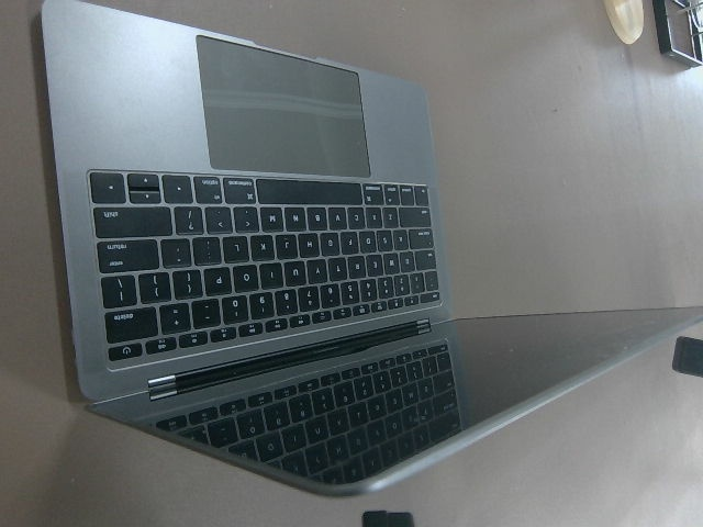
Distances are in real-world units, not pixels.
Prompt: how far away is the spot at pixel (658, 157) from the spot at pixel (586, 434)
Response: 528 mm or so.

Prompt: how far away is the spot at pixel (409, 122) from the spot at pixel (99, 411)
Response: 328 mm or so.

Prompt: how far away is the spot at pixel (626, 295) from the spot at pixel (430, 314)
Response: 444 mm or so.

Prompt: which one is more distant the spot at pixel (430, 314) or the spot at pixel (99, 411)
Response: That's the spot at pixel (430, 314).

Prompt: Which is more close to camera, the spot at pixel (409, 122) or the spot at pixel (626, 295)?
Response: The spot at pixel (409, 122) is closer.

Prompt: Does the spot at pixel (658, 157) lie farther from the camera than the spot at pixel (93, 479)?
Response: Yes.

